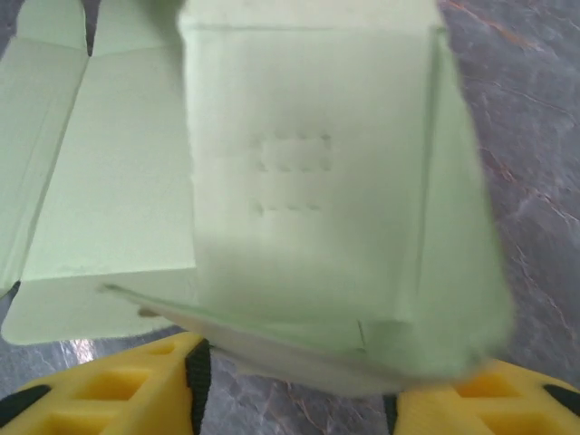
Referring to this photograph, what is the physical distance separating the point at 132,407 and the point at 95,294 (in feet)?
0.419

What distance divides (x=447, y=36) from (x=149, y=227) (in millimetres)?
228

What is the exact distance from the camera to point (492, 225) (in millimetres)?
185

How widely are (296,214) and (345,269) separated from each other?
0.020 metres

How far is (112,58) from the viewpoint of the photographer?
224 millimetres

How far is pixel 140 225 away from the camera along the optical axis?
7.19 inches

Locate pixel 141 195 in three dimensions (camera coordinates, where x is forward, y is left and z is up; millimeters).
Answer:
(189, 81, 10)

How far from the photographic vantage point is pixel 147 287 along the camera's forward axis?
170 mm

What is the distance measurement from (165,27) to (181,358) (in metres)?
0.231

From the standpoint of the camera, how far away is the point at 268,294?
0.094 meters

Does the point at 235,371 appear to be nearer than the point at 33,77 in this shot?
Yes

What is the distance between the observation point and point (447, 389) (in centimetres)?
6.4

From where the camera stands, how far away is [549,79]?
0.228 meters

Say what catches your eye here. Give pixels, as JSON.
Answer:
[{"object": "box", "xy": [308, 181]}]

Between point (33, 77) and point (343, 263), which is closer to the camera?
point (343, 263)

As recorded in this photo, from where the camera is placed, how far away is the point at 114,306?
16.3cm

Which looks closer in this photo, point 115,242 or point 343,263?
point 343,263

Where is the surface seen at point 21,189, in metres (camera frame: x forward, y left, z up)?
(0.190, 0.147, 0.013)
